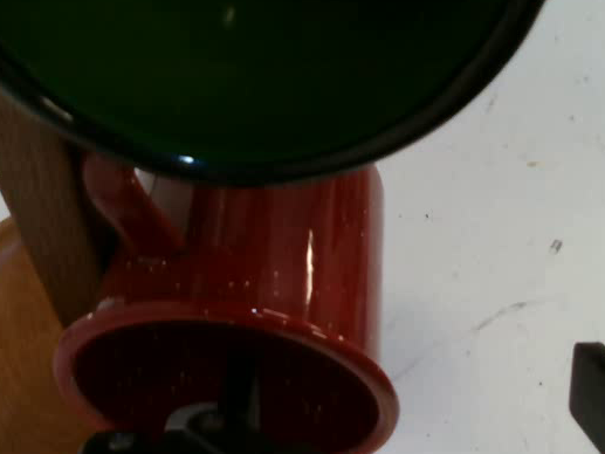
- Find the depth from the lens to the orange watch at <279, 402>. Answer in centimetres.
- Not in frame.
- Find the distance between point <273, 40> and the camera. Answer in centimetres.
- 12.2 cm.
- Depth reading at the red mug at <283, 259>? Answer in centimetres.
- 18.9 cm.
